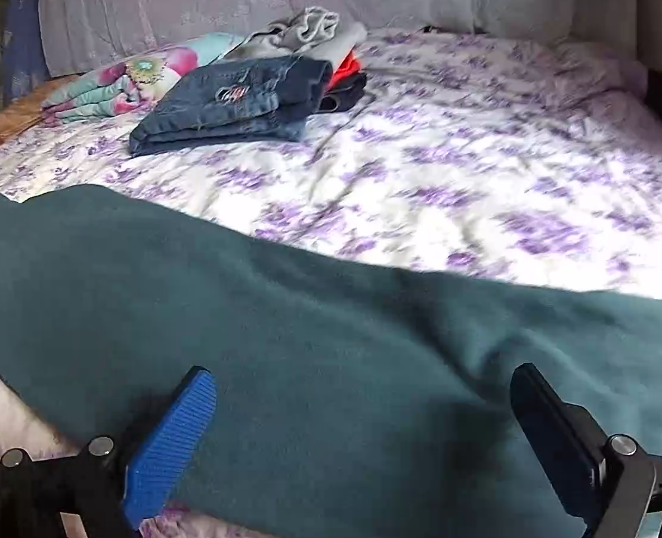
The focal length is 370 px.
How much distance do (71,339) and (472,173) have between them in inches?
12.29

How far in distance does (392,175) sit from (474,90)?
448mm

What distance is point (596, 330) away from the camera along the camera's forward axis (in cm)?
13.1

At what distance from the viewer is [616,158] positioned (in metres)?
0.352

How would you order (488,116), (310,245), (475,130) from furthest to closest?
(488,116)
(475,130)
(310,245)

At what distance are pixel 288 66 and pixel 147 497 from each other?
1.502 feet

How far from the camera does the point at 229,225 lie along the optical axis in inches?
9.25

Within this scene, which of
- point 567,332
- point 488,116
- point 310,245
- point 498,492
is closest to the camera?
point 498,492

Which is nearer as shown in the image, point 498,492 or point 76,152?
point 498,492

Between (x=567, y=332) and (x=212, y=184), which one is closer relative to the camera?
(x=567, y=332)

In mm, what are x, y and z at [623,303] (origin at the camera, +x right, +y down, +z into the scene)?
(141, 17, 136)

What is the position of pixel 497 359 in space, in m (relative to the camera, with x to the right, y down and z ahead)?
(0.063, 0.035, 0.127)

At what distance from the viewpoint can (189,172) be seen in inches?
12.23

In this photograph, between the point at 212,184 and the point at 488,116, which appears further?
the point at 488,116

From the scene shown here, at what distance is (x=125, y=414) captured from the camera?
114 mm

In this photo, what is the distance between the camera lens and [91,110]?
2.044 feet

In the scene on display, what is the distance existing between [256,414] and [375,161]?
26.0 centimetres

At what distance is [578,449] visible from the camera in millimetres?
63

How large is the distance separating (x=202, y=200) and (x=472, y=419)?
0.233m

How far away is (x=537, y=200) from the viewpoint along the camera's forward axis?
248 millimetres

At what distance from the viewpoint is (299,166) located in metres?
0.320

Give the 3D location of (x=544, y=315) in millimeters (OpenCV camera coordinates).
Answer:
(91, 20, 138)

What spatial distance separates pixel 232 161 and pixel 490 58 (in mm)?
637
